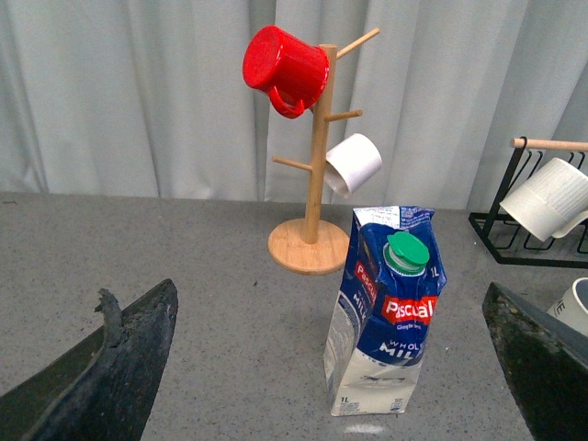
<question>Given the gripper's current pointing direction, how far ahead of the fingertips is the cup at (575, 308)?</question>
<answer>~20.6cm.</answer>
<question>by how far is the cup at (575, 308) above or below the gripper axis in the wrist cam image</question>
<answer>Down 19.6cm.</answer>
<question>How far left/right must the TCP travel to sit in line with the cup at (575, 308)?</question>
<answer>Right 28.4cm.</answer>
